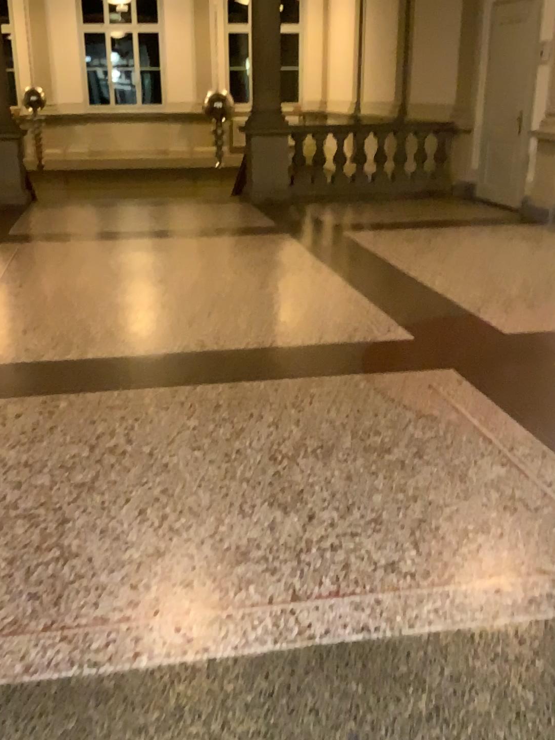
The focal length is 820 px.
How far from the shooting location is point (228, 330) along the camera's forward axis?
4.82 meters

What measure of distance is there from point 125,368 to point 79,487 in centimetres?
122

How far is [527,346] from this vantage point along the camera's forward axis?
14.7ft

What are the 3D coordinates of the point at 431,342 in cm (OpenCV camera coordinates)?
(86, -15, 456)

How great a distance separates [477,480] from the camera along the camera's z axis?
2985 millimetres

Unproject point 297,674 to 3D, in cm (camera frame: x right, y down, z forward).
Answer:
(5, 75, 199)

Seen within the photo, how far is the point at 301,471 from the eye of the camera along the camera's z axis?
3.05 m

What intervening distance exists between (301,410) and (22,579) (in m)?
1.58

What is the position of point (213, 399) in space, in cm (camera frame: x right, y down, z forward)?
(-29, 14, 376)

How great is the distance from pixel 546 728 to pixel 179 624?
94cm

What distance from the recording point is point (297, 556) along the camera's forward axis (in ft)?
8.18

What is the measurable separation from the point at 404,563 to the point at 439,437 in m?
0.99

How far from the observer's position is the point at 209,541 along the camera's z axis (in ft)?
8.45

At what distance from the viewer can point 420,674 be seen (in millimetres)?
1984

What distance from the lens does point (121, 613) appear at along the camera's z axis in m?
2.22

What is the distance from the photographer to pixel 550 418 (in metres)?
3.51
